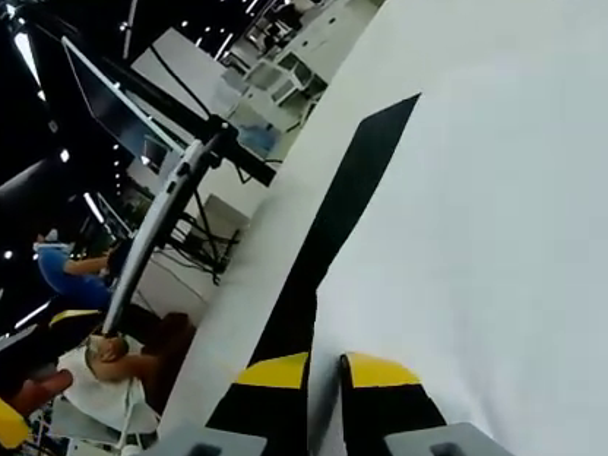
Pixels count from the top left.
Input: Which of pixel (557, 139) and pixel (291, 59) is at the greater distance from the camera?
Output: pixel (291, 59)
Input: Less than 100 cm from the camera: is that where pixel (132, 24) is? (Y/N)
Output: N
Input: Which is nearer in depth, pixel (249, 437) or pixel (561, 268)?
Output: pixel (249, 437)
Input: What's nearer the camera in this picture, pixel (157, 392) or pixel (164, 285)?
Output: pixel (157, 392)
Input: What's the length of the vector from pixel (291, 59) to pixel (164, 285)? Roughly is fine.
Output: roughly 243 cm
